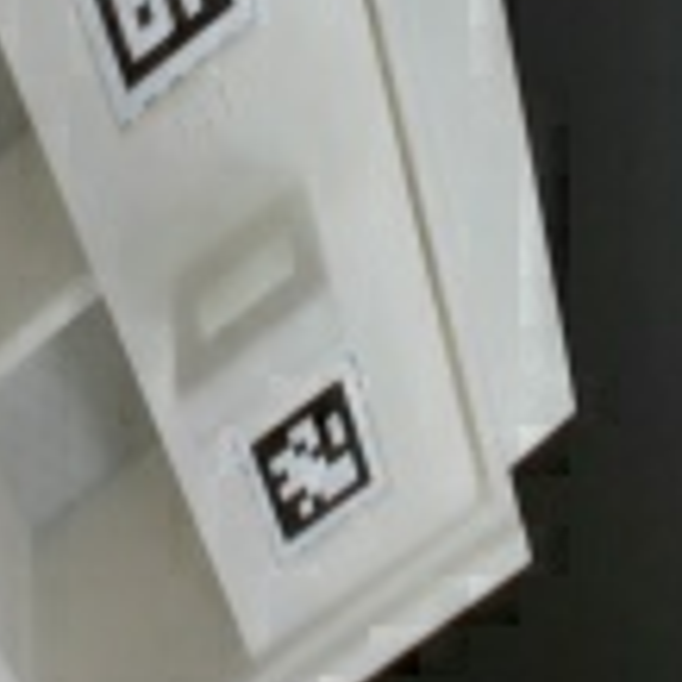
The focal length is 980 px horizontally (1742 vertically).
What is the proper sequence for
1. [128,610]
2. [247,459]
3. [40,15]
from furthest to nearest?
1. [128,610]
2. [247,459]
3. [40,15]

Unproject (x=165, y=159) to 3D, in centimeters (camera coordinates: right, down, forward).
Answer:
(-3.0, -1.8, 16.8)

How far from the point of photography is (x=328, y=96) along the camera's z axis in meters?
0.171

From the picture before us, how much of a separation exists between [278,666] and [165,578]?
3.7 centimetres

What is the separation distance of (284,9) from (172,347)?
0.045m

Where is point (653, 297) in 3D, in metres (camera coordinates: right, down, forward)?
(0.087, -0.007, 0.290)

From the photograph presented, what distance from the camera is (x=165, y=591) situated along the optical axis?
24.3 cm

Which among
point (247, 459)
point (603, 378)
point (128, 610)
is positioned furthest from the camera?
point (603, 378)

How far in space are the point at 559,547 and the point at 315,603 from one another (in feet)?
0.406

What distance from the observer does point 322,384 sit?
0.198 metres

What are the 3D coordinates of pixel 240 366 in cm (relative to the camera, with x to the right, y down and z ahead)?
(-1.7, 0.2, 16.6)

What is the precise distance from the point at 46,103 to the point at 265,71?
3.7 centimetres

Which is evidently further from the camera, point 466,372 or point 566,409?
point 566,409

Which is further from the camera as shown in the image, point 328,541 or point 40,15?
point 328,541

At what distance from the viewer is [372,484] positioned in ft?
0.696

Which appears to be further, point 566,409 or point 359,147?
point 566,409

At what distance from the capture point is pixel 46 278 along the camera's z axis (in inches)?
7.67

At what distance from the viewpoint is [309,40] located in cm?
16.6

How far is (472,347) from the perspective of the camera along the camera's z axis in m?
0.200

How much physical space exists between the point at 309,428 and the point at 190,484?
0.025 metres

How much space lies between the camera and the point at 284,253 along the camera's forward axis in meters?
0.171

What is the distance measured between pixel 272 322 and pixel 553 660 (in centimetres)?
20.5

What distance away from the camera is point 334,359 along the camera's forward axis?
0.644ft
